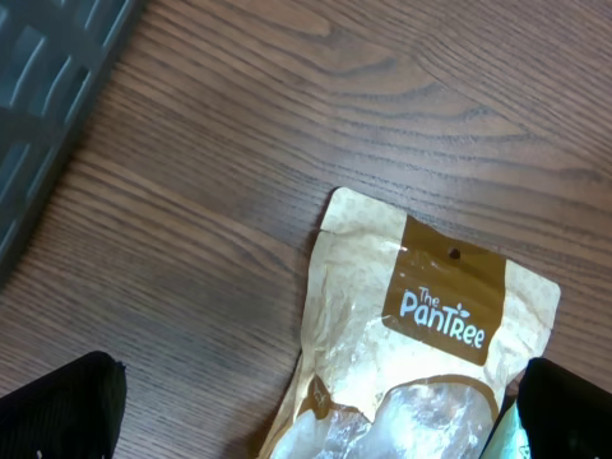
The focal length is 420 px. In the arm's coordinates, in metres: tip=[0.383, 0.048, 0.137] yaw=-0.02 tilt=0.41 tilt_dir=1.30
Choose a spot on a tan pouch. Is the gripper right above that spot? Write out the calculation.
Tan pouch: pixel (430, 314)
Where the gripper would land: (287, 275)
Offset right in the image ≈ 0.073 m
Offset up in the image ≈ -0.017 m
Image right, in the arm's axes = (cos(yaw), sin(yaw)) = (cos(-0.02), sin(-0.02)) = (1.000, -0.020)
Image up, in the arm's axes = (-sin(yaw), cos(yaw)) = (0.020, 1.000)
Move = offset right · image right + offset up · image up = 0.073 · (1.000, -0.020) + (-0.017) · (0.020, 1.000) = (0.073, -0.018) m
New position = tip + move = (0.383, 0.048) + (0.073, -0.018) = (0.456, 0.030) m
Length of the move = √(0.073² + (-0.018)²) = 0.075 m
Lined up (within 0.02 m)? 0.075 ≥ 0.02, so no
